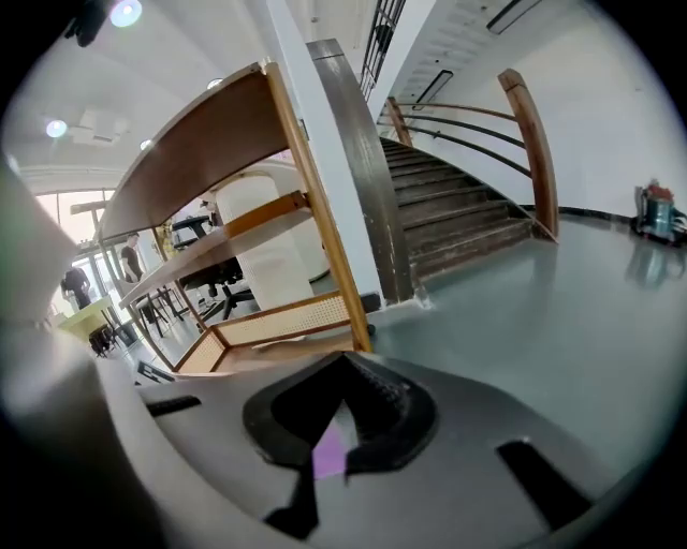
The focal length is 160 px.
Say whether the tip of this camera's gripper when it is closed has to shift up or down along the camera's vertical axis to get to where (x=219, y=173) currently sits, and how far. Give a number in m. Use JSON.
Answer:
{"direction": "up", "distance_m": 0.329}

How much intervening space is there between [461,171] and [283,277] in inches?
77.10

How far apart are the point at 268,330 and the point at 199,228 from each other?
2.326 ft

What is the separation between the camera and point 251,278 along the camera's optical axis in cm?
63.6

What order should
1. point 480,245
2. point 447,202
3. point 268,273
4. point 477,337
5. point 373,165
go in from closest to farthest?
point 477,337 < point 373,165 < point 268,273 < point 480,245 < point 447,202

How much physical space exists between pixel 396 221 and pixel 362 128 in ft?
1.229

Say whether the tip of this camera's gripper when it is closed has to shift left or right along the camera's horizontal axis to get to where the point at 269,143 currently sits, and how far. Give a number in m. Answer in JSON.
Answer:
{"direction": "left", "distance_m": 0.177}

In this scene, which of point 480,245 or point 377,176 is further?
point 480,245

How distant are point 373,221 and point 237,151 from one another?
0.468 meters

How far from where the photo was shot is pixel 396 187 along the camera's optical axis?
4.132 ft

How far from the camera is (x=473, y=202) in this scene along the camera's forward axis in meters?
1.119

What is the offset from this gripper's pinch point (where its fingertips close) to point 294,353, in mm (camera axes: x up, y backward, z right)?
(-234, -430, -174)

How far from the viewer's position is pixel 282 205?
17.3cm

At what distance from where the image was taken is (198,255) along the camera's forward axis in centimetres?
19.5

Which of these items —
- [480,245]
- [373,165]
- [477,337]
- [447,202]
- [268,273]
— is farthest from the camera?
[447,202]

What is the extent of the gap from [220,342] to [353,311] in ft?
2.230

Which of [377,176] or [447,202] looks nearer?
[377,176]

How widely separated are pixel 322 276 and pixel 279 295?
2.387ft

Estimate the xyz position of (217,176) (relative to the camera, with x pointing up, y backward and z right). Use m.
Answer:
(0.273, -0.343, -0.357)

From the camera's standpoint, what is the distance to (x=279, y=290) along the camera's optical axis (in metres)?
0.671

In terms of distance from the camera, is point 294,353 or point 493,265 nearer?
point 294,353

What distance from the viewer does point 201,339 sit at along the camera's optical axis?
484 millimetres

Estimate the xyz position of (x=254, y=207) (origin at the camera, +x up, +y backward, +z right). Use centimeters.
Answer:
(27.0, -58.3, -36.6)

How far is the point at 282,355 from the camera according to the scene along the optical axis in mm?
527

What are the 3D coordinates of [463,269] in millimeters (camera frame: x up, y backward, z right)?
(23, -767, 642)

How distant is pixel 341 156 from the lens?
0.508m

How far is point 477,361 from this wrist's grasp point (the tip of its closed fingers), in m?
0.458
